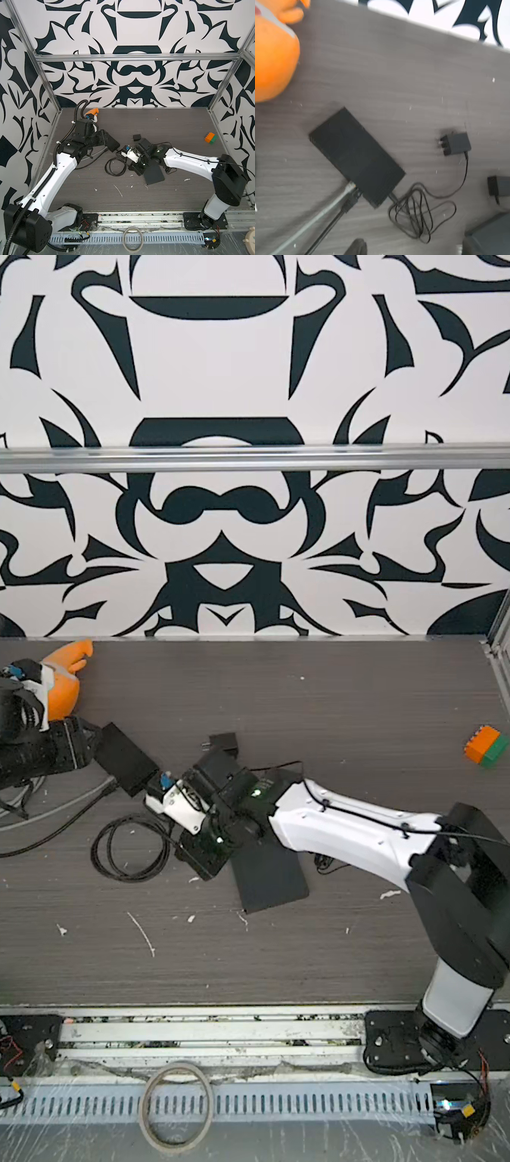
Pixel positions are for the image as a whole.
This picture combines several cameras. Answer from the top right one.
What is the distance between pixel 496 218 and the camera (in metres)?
0.327

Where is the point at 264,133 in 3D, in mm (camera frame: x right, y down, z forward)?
(-164, 9, 311)

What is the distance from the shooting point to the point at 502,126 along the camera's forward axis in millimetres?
439

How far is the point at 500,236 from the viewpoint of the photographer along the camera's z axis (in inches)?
12.28

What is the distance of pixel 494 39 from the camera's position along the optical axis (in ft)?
1.829

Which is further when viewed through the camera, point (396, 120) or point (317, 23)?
point (317, 23)

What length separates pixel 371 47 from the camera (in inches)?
16.60

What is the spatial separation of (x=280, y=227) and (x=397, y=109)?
9.74 inches

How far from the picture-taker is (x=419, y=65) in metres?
0.439

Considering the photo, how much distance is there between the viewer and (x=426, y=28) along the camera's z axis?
48.8cm

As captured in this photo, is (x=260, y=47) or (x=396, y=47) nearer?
(x=260, y=47)

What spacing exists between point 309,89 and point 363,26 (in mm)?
182

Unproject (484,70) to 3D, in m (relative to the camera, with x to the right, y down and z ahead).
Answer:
(0.267, -0.140, 0.491)

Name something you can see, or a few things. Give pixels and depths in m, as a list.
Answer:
- switch (357, 156): 0.303 m

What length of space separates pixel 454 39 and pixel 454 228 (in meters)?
0.421

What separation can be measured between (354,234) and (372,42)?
0.338m

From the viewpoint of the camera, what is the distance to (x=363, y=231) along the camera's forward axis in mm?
292

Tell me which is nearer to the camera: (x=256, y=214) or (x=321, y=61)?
(x=256, y=214)
